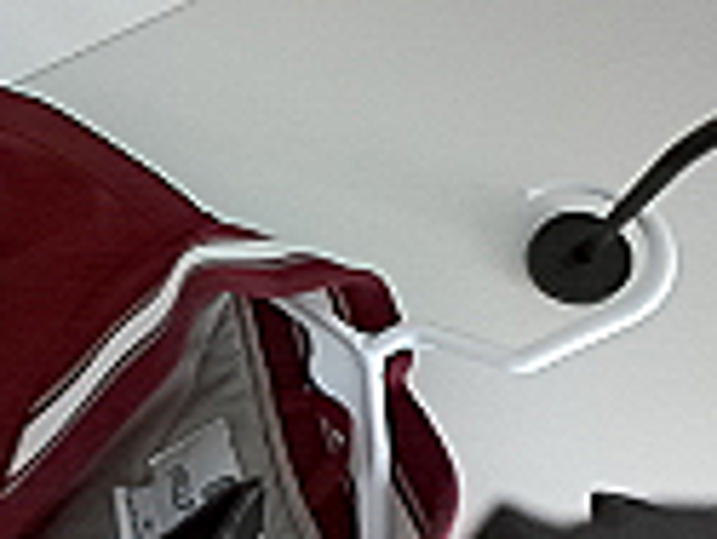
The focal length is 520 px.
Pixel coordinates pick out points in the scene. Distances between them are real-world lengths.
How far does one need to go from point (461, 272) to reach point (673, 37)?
171mm

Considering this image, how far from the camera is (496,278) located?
250 mm

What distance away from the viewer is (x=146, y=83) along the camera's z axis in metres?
0.291

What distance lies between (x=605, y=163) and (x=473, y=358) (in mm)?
119

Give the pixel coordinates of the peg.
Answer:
(685, 146)

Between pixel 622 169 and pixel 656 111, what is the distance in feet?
0.123

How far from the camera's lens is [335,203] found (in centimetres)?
26.4

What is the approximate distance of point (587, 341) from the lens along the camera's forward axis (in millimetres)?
238

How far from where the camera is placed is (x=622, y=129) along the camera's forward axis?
0.269 m

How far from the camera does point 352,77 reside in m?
0.285

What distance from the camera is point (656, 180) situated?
0.179 meters

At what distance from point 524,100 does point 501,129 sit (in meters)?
0.021

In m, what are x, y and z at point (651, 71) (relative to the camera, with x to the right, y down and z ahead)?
(0.150, -0.102, 0.277)

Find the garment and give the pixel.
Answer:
[8, 289]

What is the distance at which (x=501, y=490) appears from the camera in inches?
8.81

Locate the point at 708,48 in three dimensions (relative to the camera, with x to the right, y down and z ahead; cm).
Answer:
(18.0, -11.4, 27.9)

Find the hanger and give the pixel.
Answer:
(524, 352)
